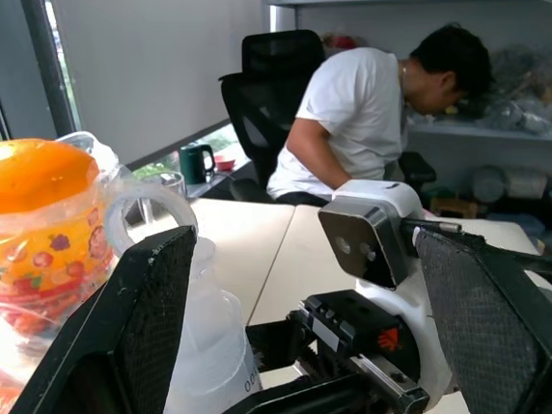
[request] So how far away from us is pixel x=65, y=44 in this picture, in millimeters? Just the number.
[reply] 878
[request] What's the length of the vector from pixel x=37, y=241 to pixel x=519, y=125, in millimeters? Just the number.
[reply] 1375
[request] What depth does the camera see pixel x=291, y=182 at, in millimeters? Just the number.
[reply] 1064
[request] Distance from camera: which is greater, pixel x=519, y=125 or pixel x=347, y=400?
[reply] pixel x=519, y=125
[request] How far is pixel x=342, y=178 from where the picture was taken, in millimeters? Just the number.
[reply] 982
